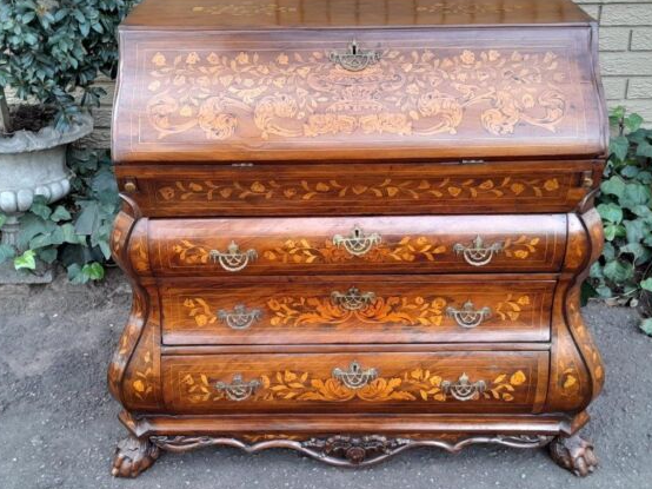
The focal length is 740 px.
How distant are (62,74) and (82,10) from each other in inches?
10.3

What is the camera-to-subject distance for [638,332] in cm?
307

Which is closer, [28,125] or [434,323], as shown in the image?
[434,323]

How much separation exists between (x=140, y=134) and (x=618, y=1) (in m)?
2.20

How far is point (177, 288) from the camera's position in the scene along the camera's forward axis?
2.16 meters

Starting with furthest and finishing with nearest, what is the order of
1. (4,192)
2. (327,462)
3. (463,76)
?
(4,192) > (327,462) > (463,76)

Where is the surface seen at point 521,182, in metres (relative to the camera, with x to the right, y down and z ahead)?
(0.53, -0.17, 2.00)

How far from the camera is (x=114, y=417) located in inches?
104

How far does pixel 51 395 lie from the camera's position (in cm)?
277

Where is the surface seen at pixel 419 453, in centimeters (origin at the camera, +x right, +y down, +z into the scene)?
(31, 69, 246)

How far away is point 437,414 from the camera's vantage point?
90.5 inches

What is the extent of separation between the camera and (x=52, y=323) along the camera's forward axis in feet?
10.4

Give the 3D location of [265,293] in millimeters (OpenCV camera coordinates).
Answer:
(-177, 144, 2168)

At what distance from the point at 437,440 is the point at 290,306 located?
2.11 feet

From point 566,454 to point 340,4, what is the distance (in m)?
1.60

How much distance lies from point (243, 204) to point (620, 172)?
6.26 feet

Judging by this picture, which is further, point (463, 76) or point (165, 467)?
point (165, 467)

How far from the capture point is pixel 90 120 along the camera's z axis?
312cm

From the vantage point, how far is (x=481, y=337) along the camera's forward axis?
7.22ft

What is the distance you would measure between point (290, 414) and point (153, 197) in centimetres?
80

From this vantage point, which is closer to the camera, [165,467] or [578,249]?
[578,249]

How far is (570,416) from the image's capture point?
7.58 ft

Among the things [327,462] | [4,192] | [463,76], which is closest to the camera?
[463,76]
